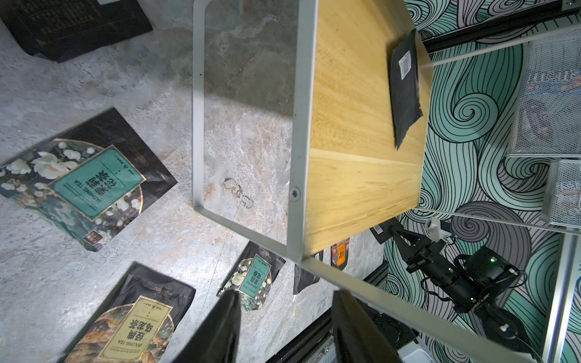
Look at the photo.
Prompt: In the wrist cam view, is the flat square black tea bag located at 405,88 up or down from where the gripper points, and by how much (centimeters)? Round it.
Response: Jog 8 cm up.

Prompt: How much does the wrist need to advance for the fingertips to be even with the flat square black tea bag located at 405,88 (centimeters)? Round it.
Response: That'd be 15 cm.

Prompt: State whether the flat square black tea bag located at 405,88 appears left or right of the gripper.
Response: It's right for the flat square black tea bag located at 405,88.

